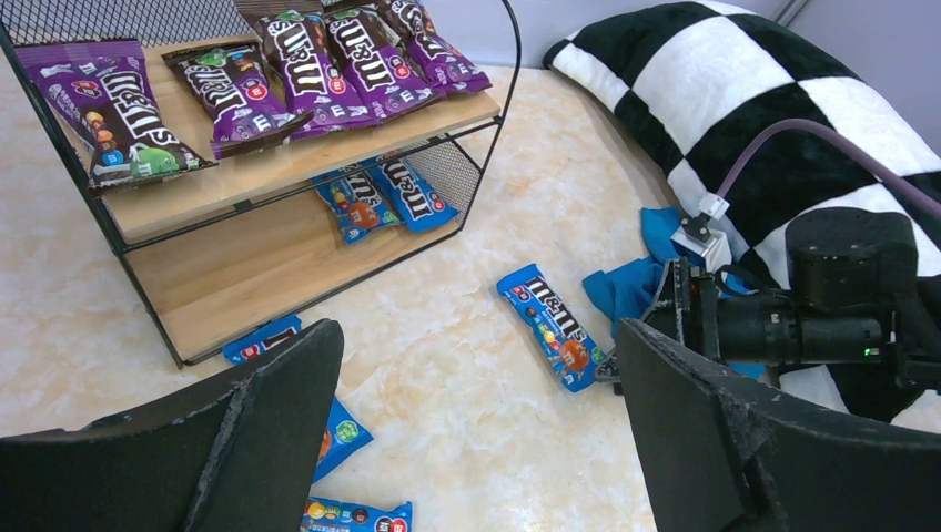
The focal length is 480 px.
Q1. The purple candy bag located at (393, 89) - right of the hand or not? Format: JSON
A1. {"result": false}

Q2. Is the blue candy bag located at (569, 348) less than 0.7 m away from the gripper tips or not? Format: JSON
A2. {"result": true}

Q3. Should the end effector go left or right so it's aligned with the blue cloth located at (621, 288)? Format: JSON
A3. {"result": "right"}

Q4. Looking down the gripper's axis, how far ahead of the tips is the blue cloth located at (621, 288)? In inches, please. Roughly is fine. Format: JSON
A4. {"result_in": 10}

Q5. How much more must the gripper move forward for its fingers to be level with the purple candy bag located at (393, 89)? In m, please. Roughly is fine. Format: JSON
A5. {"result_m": 0.25}

